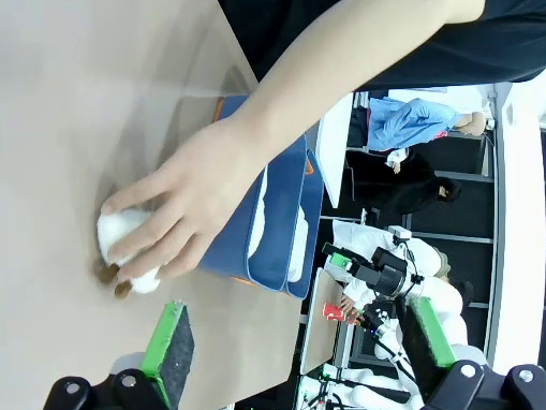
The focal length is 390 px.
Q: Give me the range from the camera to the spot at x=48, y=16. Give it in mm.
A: 252 millimeters
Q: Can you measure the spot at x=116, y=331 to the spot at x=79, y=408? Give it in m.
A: 0.332 meters
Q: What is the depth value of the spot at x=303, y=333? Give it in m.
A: 1.957 meters
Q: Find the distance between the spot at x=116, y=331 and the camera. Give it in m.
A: 0.381 meters
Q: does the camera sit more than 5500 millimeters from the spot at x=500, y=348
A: no
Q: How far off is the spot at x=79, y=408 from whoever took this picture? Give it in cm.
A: 8.2 centimeters
